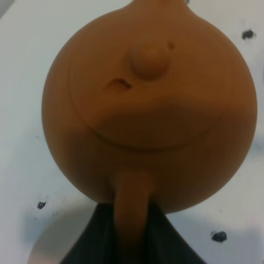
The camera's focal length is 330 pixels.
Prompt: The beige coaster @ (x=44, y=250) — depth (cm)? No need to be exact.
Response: 28 cm

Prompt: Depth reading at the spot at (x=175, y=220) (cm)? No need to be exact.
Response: 26 cm

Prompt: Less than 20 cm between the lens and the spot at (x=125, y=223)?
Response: yes

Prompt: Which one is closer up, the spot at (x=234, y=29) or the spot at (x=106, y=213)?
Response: the spot at (x=106, y=213)

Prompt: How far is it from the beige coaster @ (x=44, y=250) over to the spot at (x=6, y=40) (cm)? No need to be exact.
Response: 24 cm

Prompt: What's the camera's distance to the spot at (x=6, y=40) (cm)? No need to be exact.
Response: 38 cm

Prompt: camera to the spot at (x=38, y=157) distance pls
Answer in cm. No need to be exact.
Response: 32 cm

